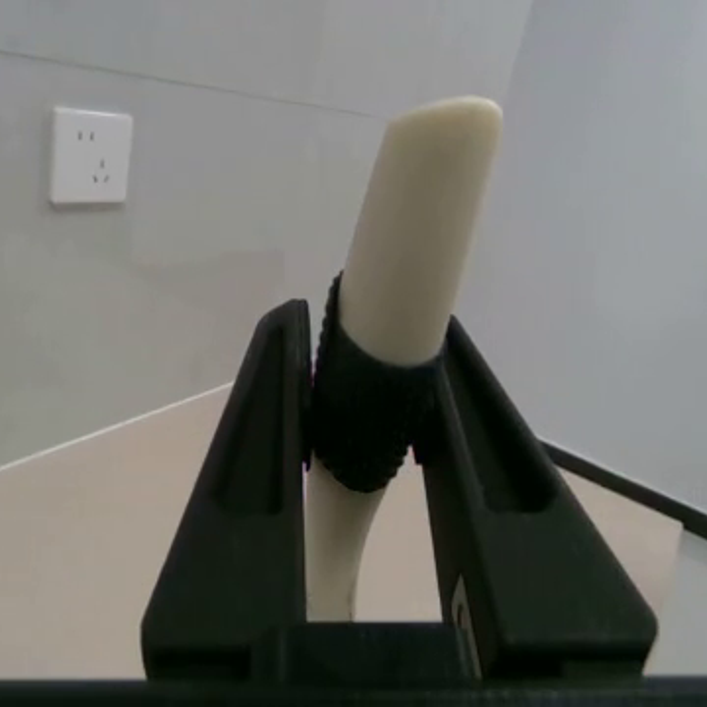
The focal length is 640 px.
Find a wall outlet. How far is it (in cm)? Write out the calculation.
Location: (89, 134)
Endpoints: (88, 203), (93, 113)
Size in the image = √((93 - 88)² + (203 - 113)²) = 90 px
Real size ≈ 8.5 cm
Distance = focal length × real size / size in the image = 640 × 8.5 / 90 = 60.4 cm
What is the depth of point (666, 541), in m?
0.832
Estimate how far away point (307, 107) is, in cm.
87.4
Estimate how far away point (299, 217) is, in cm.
96.5
